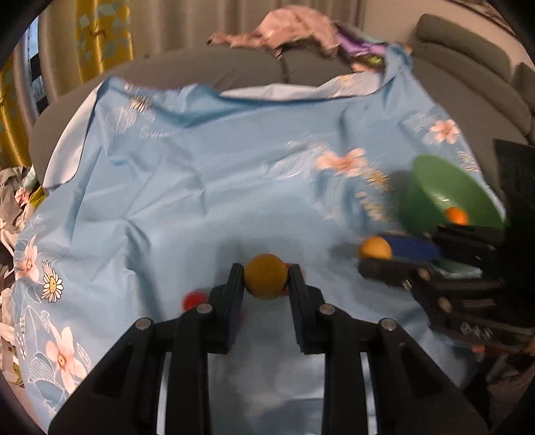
Operator: Does the round tan fruit measure less than 5.7 centimeters from side to side?
[A] Yes
[B] No
Robot: A
Operator: Measure the grey sofa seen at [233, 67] to the blue floral cloth seen at [187, 187], straight line.
[A] 39.2 centimeters
[B] 316.9 centimeters
[C] 78.7 centimeters
[D] 157.9 centimeters
Robot: A
Operator: Please report the distance between the lens and the grey sofa.
[A] 90.3 centimeters
[B] 41.6 centimeters
[C] 196.0 centimeters
Robot: B
Operator: For this image, determine the depth of the blue floral cloth.
[A] 42.0 centimeters
[B] 23.7 centimeters
[C] 13.4 centimeters
Robot: B
Operator: From where this photo was taken, how far away is the round tan fruit?
[A] 10.6 centimeters
[B] 5.2 centimeters
Robot: A
